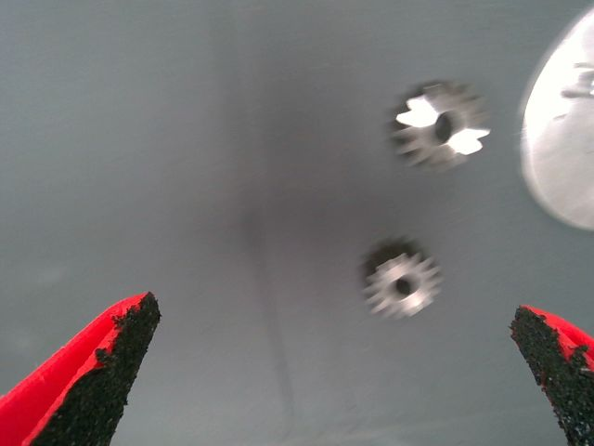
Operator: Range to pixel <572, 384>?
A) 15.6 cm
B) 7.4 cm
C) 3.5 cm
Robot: B) 7.4 cm
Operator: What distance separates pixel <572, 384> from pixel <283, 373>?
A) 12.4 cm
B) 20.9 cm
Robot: B) 20.9 cm
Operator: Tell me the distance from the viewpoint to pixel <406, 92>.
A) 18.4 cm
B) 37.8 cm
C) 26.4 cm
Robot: A) 18.4 cm
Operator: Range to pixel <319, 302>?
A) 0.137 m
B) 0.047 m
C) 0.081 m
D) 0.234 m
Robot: D) 0.234 m
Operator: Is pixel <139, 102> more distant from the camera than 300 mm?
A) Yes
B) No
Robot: B) No
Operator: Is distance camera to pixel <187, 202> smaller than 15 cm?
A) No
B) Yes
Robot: A) No
